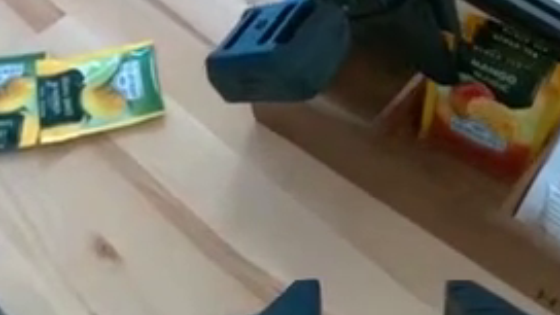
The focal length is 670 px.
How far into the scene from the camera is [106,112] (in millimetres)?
423

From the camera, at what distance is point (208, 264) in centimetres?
36.1

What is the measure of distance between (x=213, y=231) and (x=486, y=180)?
152mm

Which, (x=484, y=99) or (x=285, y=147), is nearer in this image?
(x=484, y=99)

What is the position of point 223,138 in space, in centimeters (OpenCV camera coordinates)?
(-3.3, -1.1, 40.6)

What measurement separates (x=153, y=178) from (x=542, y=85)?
0.719 ft

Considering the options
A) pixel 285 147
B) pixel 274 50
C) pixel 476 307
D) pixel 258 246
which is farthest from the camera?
pixel 285 147

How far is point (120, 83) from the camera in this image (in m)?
0.434

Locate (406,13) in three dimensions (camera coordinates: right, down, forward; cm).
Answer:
(5.4, -6.1, 28.4)

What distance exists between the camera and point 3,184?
404mm

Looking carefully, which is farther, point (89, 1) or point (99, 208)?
point (89, 1)

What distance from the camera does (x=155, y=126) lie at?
41.6 centimetres

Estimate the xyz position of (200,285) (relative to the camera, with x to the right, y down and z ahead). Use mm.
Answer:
(-41, 68, 354)

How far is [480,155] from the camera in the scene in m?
0.354

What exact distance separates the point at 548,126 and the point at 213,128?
193 millimetres

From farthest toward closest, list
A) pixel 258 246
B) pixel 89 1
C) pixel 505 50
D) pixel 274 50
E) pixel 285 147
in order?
pixel 89 1 > pixel 285 147 > pixel 258 246 > pixel 505 50 > pixel 274 50

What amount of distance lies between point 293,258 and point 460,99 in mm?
120

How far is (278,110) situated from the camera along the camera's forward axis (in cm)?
38.4

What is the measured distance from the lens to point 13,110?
0.431 meters

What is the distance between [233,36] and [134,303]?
0.164m

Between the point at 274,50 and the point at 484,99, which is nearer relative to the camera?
the point at 274,50

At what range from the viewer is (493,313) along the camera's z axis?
3.45 inches

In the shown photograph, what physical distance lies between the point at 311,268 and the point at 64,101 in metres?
0.192
